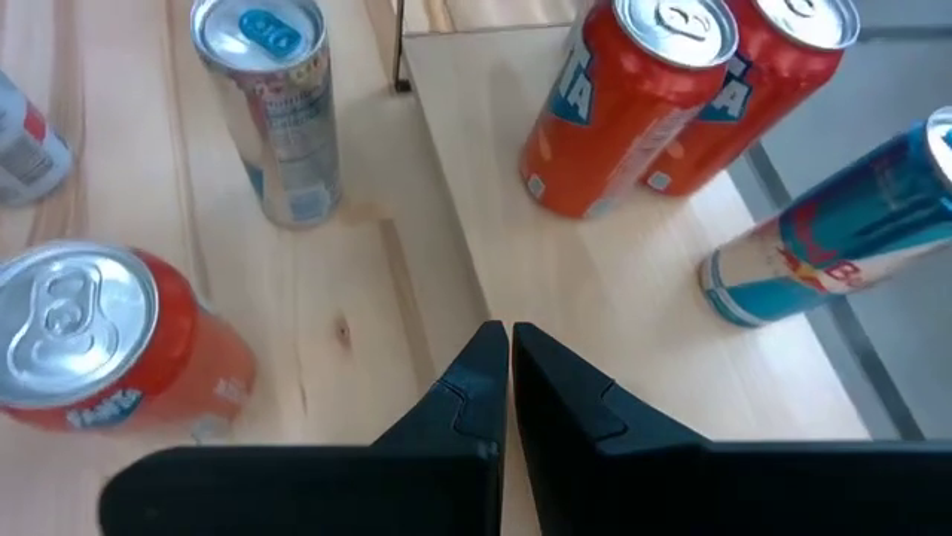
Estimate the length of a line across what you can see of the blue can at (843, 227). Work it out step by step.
Physical span ~ 4.7 cm
Endpoints: (817, 185), (877, 280)
Apparent span = sqrt((877 - 817)**2 + (280 - 185)**2) = 112 px
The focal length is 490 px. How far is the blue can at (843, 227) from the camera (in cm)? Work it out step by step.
Distance from the camera = focal length * physical span / apparent span = 490 * 4.7 / 112 = 20.6 cm
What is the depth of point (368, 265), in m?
0.304
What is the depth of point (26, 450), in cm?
23.4
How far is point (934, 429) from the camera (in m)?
1.306
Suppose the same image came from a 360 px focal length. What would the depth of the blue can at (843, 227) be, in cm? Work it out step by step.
Distance from the camera = focal length * physical span / apparent span = 360 * 4.7 / 112 = 15.1 cm
